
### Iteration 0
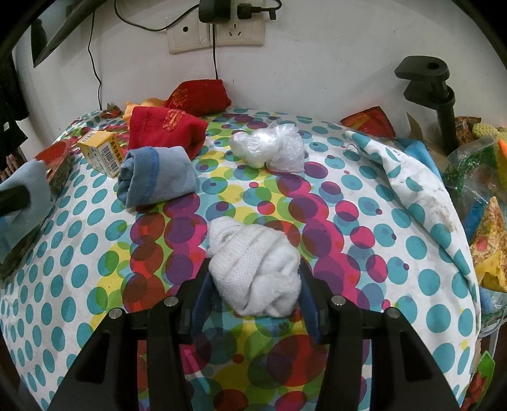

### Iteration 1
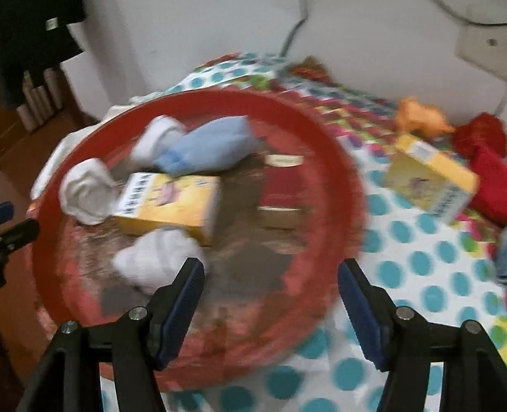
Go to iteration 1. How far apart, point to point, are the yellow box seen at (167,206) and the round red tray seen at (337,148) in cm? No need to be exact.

16cm

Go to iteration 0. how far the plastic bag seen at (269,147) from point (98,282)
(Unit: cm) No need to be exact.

19cm


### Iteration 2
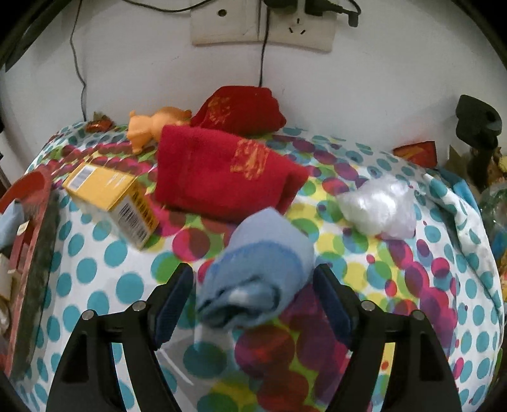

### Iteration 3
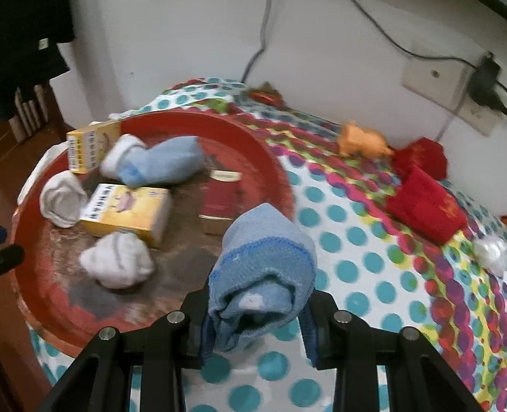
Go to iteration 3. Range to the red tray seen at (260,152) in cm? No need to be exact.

27cm

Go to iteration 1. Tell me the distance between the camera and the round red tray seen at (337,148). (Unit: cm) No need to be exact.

22cm

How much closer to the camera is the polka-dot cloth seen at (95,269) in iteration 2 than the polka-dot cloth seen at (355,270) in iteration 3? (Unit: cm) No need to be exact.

9cm

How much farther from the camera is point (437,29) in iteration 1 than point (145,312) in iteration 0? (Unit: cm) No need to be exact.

15cm

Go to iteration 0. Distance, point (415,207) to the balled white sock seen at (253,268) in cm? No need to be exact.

16cm

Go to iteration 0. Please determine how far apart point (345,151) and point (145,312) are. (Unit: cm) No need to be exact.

26cm

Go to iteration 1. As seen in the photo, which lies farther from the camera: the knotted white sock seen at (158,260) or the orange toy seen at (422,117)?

the orange toy

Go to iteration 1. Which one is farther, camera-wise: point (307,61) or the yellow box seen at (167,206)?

point (307,61)

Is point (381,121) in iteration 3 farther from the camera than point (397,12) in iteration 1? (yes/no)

yes

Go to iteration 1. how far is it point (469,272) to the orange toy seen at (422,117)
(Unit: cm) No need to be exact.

20cm

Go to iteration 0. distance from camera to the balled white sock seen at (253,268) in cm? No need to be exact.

10cm

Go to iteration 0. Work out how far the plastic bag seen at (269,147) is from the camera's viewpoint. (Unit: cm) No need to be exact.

17cm

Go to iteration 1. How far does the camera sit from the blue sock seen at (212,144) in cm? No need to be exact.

23cm

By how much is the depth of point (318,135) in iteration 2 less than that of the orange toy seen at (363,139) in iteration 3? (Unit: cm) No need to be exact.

6cm

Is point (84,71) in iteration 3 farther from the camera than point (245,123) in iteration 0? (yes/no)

yes

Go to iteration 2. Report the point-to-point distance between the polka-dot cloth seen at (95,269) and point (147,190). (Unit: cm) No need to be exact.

9cm

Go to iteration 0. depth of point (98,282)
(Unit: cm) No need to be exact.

12cm

